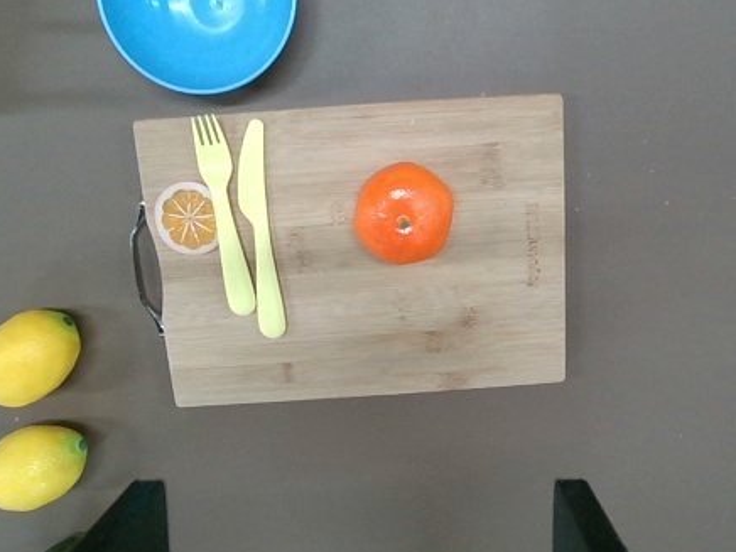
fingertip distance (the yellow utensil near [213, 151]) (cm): 38.4
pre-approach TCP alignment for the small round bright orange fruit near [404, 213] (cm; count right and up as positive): (1.0, 5.9)
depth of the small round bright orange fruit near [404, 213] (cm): 46.2
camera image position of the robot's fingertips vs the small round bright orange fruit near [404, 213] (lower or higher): lower
